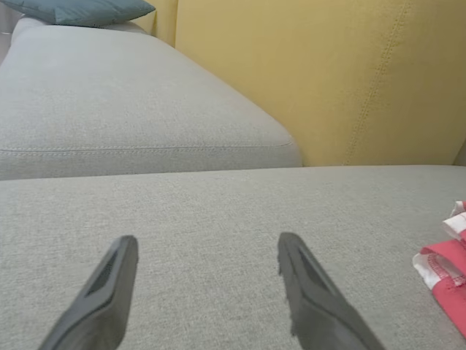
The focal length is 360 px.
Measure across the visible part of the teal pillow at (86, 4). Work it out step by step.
Physical size ≈ 61.6 cm
Edge pixels: (5, 4), (150, 4)
Size in the image = 150 − 5 = 145 px
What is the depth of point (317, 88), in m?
0.661
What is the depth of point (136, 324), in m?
0.203
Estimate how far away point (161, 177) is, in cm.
39.4
